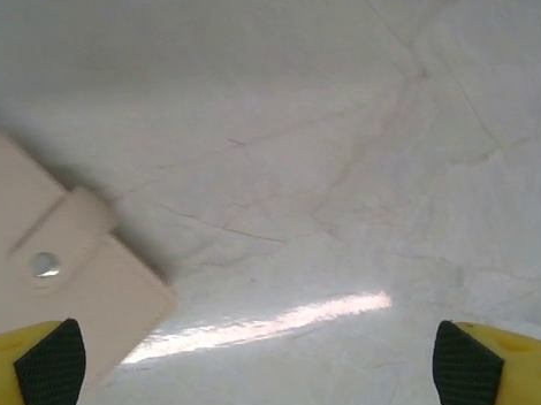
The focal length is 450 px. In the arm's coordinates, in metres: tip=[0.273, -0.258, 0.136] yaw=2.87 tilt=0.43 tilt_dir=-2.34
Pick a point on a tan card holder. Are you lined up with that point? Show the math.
Tan card holder: at (1, 251)
Going straight down, the gripper lands at: (201, 230)
Error right in the image ≈ -0.083 m
Error up in the image ≈ -0.002 m
Image right, in the arm's axes = (cos(yaw), sin(yaw)) = (cos(2.87), sin(2.87)) = (-0.963, 0.268)
Image up, in the arm's axes = (-sin(yaw), cos(yaw)) = (-0.268, -0.963)
Move = error right × image right + error up × image up = -0.083 × (-0.963, 0.268) + (-0.002) × (-0.268, -0.963) = (0.080, -0.020) m
Goal = tip + move = (0.273, -0.258) + (0.080, -0.020) = (0.353, -0.278) m
Length of the move = √(0.080² + (-0.020)²) = 0.082 m
Lined up (within 0.02 m)? 0.082 ≥ 0.02, so no
